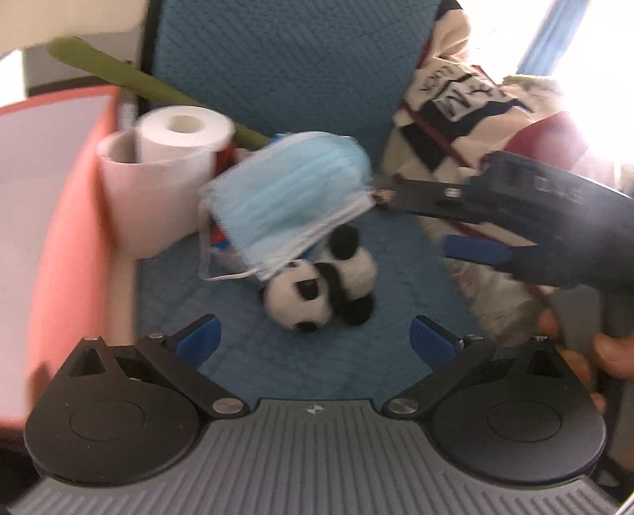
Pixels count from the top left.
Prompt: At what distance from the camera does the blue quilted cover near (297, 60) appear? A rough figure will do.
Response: 32 centimetres

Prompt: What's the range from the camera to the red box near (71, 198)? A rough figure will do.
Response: 13 centimetres

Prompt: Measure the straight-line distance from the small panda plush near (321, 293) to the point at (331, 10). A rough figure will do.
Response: 33 centimetres

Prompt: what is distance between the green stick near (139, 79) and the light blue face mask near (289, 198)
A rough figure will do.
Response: 22 centimetres

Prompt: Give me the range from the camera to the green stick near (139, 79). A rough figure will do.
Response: 24 centimetres

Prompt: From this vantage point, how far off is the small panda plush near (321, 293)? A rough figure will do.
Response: 23 centimetres

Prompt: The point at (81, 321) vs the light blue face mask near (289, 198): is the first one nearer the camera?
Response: Yes

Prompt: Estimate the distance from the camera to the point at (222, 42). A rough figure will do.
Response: 26 centimetres

